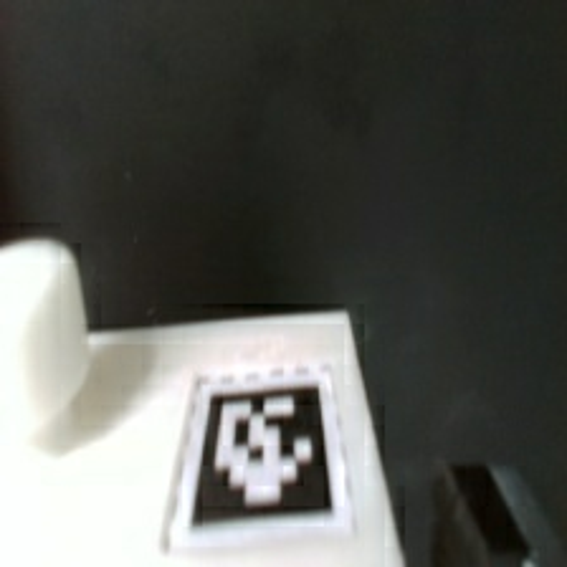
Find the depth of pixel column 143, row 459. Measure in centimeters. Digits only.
6.3
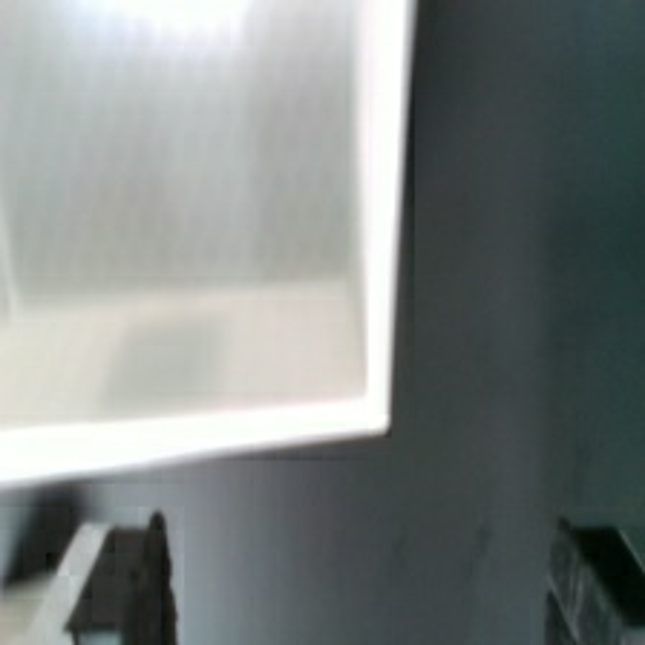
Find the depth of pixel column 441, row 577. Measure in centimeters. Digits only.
17.3
